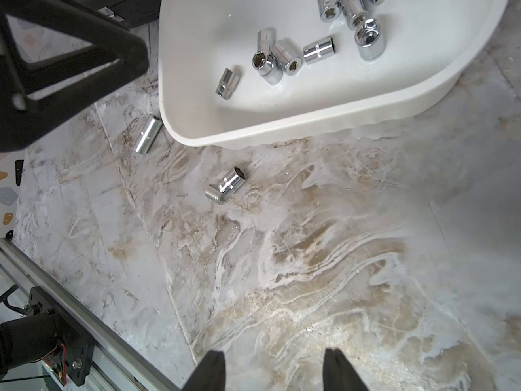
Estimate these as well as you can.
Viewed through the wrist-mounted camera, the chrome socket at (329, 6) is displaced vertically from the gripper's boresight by 0.13 m up.
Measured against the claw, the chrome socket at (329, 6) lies right.
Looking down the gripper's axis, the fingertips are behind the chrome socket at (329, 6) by 0.21 m.
